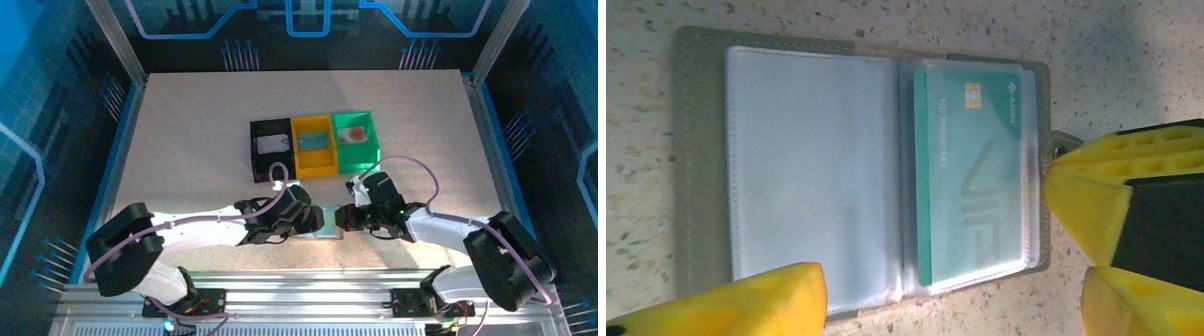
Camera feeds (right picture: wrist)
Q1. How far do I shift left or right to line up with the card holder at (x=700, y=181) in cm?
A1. Left by 8.1 centimeters.

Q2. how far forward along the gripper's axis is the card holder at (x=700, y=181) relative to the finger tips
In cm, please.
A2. About 4.3 centimeters.

